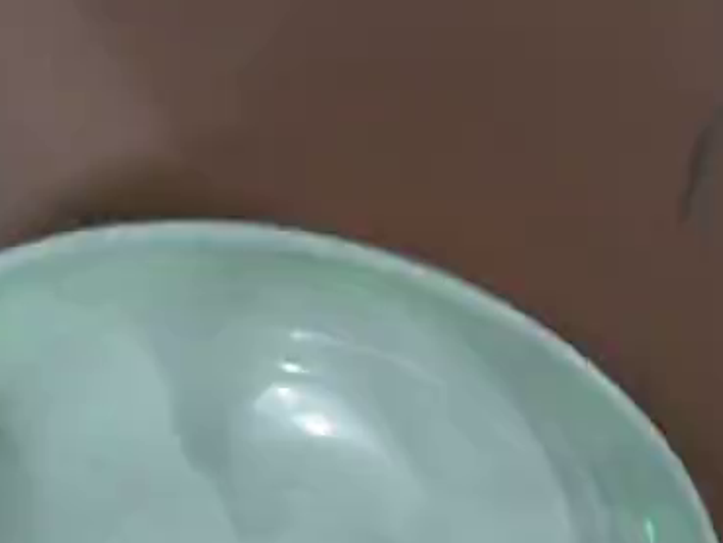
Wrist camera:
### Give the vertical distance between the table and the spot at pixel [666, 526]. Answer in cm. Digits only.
1.5

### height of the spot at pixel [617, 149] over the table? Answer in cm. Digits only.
0.0

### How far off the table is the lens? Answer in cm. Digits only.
13.7

